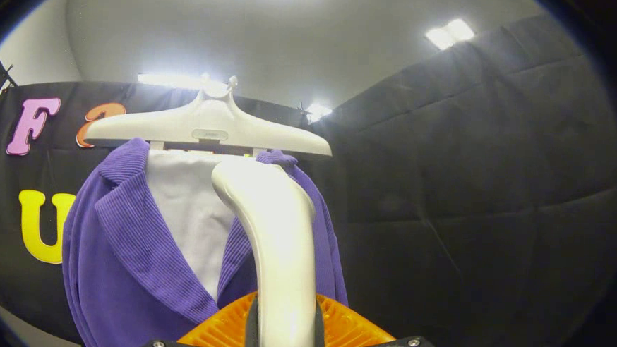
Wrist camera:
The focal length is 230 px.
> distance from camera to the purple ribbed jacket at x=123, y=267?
15.9 centimeters.
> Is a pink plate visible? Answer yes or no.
No.
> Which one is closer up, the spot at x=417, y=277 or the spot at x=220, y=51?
Pretty sure it's the spot at x=417, y=277.
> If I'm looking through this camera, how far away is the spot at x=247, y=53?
Estimated at 208.2 centimeters.
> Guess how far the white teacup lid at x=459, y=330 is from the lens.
I'd need a view that shows the white teacup lid, and this one doesn't.
